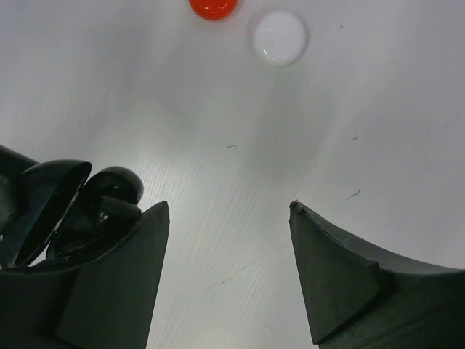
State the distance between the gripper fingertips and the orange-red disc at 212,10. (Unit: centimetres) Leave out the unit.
20.6

